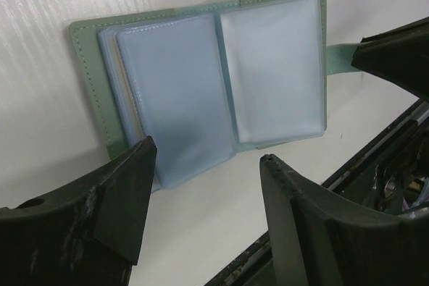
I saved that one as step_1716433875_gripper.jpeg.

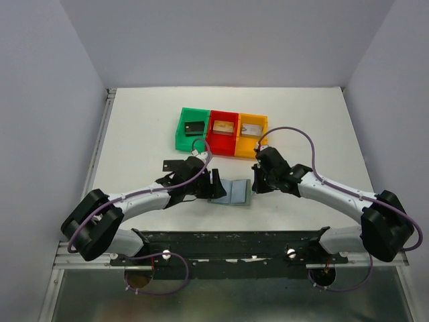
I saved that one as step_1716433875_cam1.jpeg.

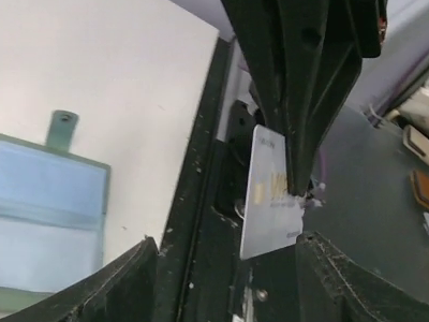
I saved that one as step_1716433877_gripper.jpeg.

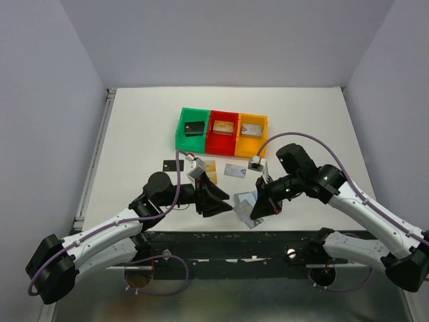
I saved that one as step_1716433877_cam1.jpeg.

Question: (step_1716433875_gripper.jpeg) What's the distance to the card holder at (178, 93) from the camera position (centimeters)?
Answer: 16.2

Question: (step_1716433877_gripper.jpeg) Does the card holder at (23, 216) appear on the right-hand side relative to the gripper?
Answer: no

